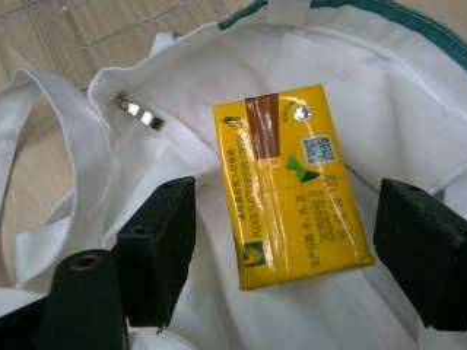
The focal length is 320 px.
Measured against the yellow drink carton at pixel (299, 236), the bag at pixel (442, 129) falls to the right in the image.
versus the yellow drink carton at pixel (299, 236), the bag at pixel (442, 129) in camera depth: farther
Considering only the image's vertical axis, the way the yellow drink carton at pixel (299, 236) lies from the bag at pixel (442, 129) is down.
